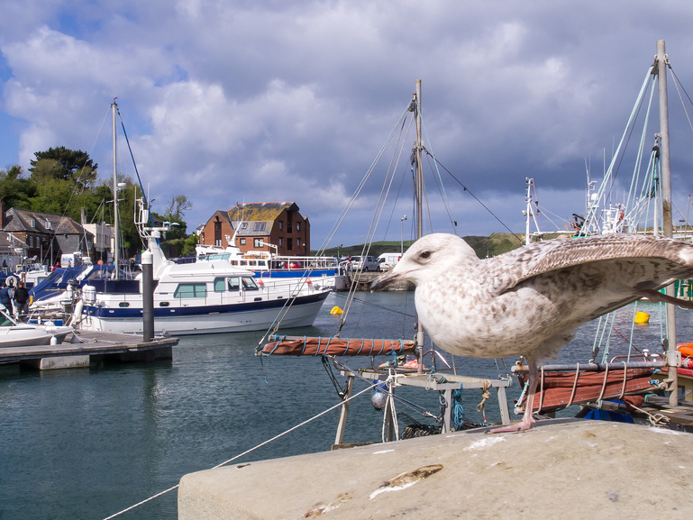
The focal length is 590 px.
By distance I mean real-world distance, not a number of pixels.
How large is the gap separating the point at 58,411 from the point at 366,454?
14070mm

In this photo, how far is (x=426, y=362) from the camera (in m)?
17.0

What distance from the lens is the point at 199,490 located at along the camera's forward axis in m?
2.74

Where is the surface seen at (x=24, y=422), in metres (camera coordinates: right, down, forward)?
(-7.72, 3.89, 13.73)

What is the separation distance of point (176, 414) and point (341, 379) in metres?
5.26

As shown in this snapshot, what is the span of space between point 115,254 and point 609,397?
1060 inches

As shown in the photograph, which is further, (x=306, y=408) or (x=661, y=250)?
(x=306, y=408)

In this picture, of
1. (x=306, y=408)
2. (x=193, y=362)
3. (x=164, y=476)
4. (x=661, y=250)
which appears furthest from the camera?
(x=193, y=362)

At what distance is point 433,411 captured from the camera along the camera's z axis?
1456cm

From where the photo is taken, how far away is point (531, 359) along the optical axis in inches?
157

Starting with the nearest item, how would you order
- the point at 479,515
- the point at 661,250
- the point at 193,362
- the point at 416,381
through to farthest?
the point at 479,515 → the point at 661,250 → the point at 416,381 → the point at 193,362

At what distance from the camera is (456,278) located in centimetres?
349

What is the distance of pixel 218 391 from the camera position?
1746 cm

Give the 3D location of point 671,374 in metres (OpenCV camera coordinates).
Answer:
(3.98, 1.40, 7.49)

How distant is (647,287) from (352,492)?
7.52ft

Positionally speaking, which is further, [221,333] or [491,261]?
[221,333]

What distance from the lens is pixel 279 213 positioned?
74.6m

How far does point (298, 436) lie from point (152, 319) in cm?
1113

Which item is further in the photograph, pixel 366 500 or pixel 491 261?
pixel 491 261

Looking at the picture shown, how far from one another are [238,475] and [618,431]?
1.90 metres

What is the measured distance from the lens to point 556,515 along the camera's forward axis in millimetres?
2136

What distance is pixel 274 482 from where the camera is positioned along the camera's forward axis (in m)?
2.70

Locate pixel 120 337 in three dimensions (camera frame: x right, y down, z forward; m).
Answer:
(-9.06, 3.10, 23.13)
